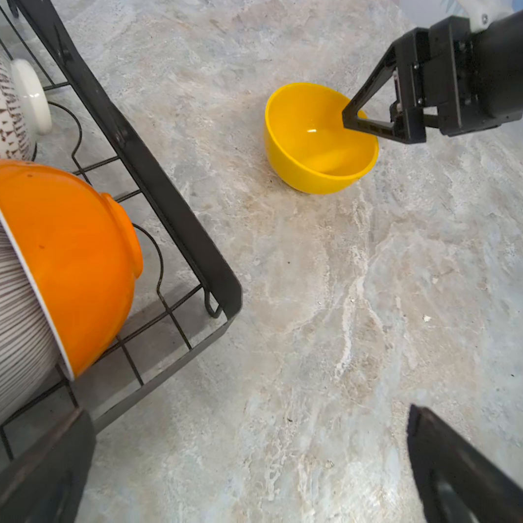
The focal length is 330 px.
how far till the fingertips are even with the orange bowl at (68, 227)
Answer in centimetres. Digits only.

6.7

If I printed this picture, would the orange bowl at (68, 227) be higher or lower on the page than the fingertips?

higher

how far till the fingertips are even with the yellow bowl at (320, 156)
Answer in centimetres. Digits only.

28.0

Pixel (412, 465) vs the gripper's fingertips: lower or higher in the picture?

lower

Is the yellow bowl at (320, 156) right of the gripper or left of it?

right

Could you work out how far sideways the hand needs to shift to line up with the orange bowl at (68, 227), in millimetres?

80 to the left

